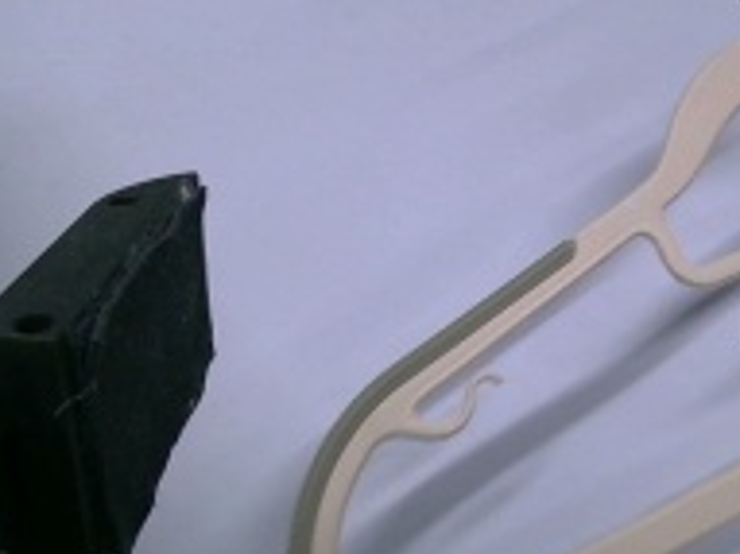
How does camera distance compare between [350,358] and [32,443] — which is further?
[350,358]

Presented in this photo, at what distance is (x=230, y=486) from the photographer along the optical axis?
245mm

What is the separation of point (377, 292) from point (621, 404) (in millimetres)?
89

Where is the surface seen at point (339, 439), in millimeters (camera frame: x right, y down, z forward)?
(-8, 46, 243)

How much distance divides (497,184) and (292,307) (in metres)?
0.096

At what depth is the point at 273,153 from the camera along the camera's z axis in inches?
13.28

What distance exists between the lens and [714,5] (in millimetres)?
403

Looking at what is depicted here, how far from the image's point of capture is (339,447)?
0.243 metres

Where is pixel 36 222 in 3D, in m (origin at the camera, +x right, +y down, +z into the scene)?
(-0.121, -0.020, 0.314)

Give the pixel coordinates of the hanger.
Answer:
(691,133)

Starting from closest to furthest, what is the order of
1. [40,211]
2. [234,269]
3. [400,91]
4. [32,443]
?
[32,443] → [234,269] → [40,211] → [400,91]

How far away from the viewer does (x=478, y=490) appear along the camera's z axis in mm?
241

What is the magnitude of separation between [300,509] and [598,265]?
0.420 ft

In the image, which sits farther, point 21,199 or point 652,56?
point 652,56

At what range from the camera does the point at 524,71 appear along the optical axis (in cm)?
36.9

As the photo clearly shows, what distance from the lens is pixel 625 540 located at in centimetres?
22.9

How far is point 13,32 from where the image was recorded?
39.7 centimetres

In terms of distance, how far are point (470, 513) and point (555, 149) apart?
0.160m
